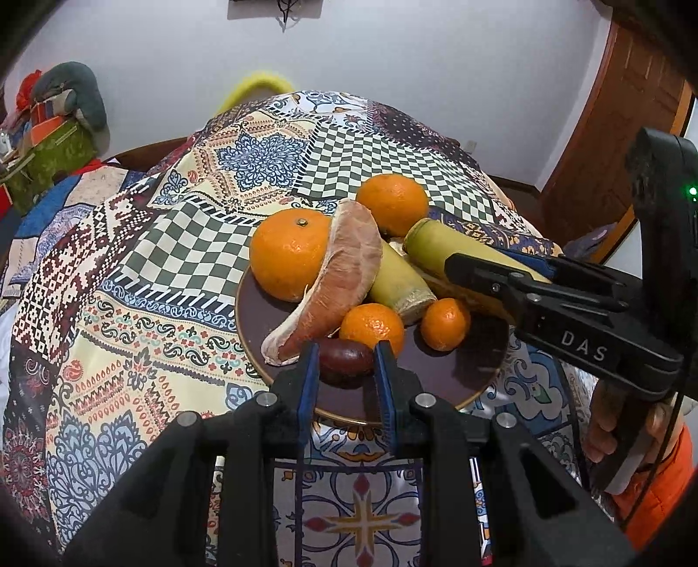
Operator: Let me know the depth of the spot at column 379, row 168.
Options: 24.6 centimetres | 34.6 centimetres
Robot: 34.6 centimetres
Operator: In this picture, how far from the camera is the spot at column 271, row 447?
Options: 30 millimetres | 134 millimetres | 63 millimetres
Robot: 63 millimetres
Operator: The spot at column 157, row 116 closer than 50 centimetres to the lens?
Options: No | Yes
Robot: No
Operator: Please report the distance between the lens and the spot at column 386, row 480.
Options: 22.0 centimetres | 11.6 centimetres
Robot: 11.6 centimetres
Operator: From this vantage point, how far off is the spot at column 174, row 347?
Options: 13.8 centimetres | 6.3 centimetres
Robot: 13.8 centimetres
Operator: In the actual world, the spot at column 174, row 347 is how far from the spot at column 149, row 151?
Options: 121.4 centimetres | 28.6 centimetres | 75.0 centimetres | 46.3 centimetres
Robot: 75.0 centimetres
